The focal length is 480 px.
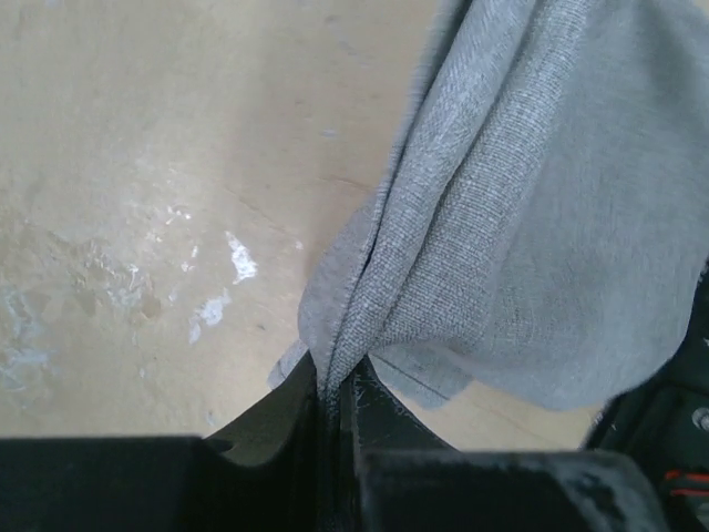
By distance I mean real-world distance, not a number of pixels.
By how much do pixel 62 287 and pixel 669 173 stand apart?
35.4 cm

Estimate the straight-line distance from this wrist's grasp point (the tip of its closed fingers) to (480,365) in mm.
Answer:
145

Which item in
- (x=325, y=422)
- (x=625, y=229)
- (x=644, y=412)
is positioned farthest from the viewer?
(x=644, y=412)

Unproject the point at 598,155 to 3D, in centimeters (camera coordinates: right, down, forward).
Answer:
(13.3, -6.0, 25.6)

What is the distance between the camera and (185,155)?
0.261 m

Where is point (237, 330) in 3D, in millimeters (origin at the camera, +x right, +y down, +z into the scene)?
(-71, 39, 289)

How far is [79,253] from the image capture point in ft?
0.899

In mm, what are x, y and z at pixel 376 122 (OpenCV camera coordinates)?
(12, -77, 258)

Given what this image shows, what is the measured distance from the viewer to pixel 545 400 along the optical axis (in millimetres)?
284

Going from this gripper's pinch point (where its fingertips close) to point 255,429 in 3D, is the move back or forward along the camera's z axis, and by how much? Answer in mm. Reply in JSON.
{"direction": "back", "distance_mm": 66}

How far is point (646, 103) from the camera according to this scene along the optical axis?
0.824ft

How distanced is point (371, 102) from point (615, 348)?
200mm

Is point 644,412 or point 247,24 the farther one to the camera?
point 644,412

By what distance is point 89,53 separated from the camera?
24.6cm

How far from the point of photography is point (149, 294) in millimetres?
281

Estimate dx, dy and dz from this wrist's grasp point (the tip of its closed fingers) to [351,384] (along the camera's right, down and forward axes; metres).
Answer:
(0.004, 0.001, -0.039)

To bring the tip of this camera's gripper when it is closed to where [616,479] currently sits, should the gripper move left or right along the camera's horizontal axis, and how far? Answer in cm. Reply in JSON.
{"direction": "right", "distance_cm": 2.3}

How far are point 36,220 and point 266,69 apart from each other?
0.155 m

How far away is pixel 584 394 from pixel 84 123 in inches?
12.74

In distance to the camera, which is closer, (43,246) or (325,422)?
(325,422)

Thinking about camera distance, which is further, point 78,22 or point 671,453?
point 671,453

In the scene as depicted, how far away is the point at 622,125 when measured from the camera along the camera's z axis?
9.99 inches

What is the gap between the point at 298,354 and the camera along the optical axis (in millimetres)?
286

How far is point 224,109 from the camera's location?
25.4cm

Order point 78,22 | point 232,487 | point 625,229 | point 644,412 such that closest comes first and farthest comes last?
point 232,487 → point 78,22 → point 625,229 → point 644,412

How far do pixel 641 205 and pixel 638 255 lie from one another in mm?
29

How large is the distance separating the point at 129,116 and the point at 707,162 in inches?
12.48
